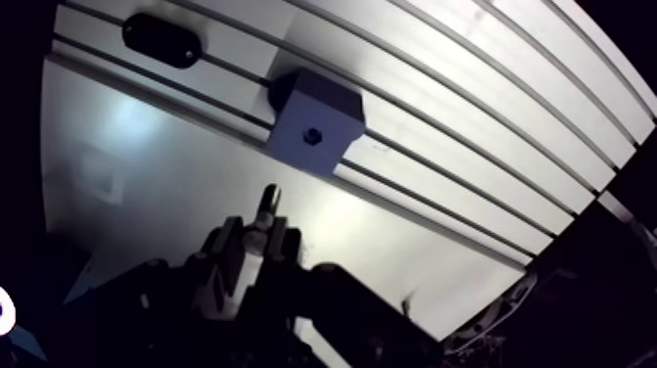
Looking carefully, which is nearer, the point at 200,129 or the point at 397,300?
the point at 200,129

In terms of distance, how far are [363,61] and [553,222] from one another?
38.1 centimetres

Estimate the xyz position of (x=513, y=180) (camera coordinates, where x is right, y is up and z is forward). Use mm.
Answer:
(255, 18, 460)

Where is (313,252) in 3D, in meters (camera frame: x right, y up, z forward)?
(-0.016, -0.085, 0.548)

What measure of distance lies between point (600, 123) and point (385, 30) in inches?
12.37

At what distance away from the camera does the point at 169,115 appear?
421 millimetres

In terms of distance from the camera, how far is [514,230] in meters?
0.513

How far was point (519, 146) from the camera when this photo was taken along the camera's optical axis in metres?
0.428

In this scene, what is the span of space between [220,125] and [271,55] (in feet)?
0.366

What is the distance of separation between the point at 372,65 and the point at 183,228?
358 millimetres

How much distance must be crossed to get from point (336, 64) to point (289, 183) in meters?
0.164

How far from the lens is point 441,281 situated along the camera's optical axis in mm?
570

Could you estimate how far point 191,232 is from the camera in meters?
0.539

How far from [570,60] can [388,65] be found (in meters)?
0.224

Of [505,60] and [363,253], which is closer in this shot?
[505,60]

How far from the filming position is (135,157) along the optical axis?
46.1 cm

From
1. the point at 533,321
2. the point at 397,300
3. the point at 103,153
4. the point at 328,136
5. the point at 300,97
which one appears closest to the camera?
the point at 300,97

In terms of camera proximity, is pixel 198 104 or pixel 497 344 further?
pixel 497 344

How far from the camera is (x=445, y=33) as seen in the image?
363 millimetres

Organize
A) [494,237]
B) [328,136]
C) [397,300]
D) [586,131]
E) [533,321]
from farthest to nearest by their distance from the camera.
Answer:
[533,321], [397,300], [494,237], [586,131], [328,136]

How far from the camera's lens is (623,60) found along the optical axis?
0.337 m

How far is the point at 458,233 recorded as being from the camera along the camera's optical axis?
0.523m

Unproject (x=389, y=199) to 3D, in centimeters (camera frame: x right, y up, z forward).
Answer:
(8.6, -0.7, 49.4)
